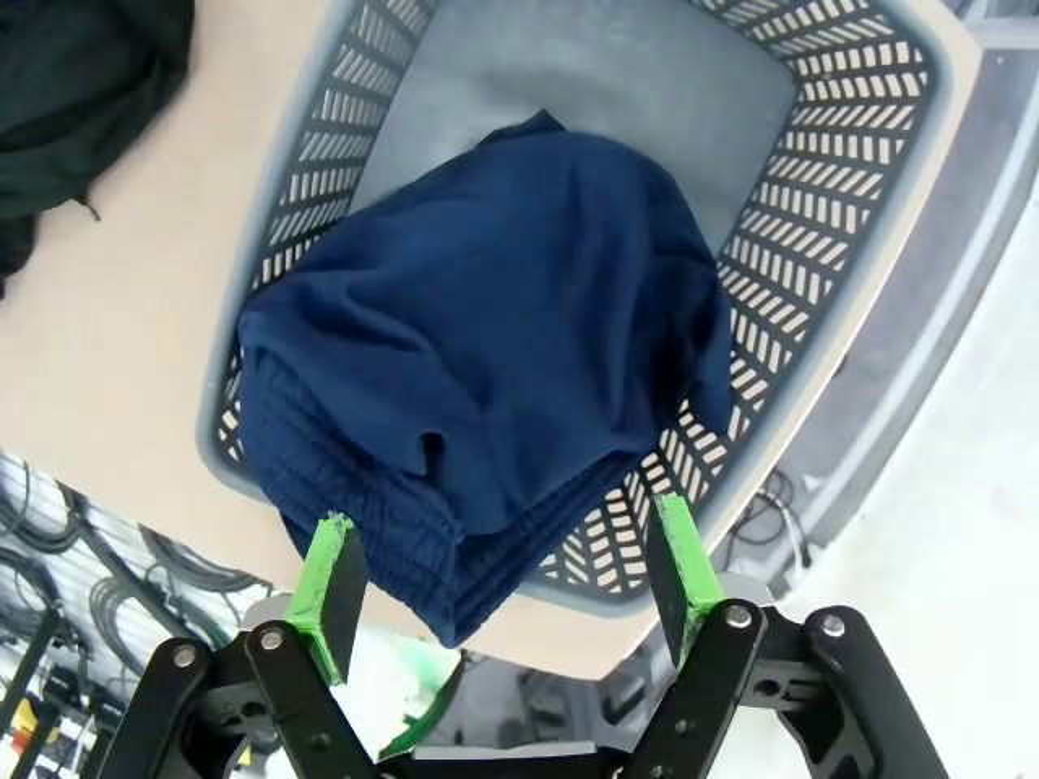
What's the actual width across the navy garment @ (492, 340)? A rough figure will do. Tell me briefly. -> Somewhere near 167 mm.
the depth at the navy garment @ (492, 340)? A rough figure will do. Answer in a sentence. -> It's about 235 mm away.
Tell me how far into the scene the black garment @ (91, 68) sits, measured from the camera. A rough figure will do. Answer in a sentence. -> I'd estimate 214 mm.
